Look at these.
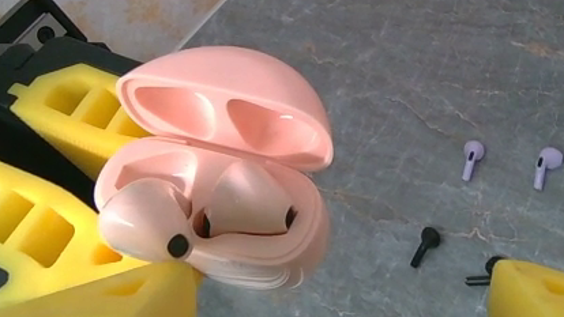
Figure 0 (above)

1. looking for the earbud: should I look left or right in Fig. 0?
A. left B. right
B
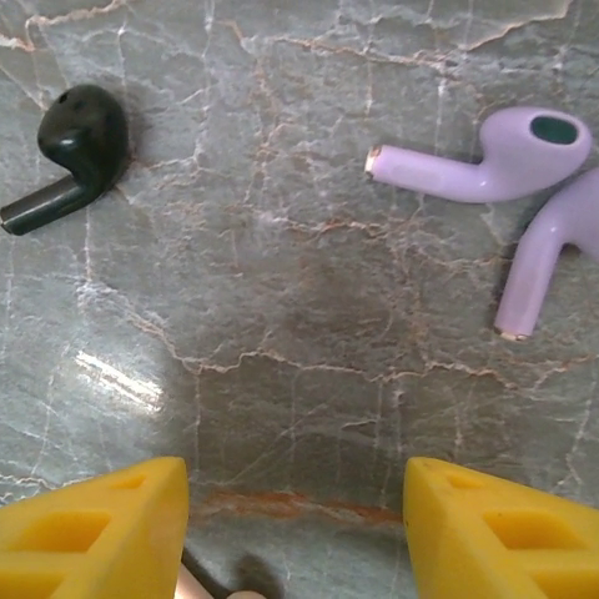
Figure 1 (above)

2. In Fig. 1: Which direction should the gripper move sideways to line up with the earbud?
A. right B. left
B
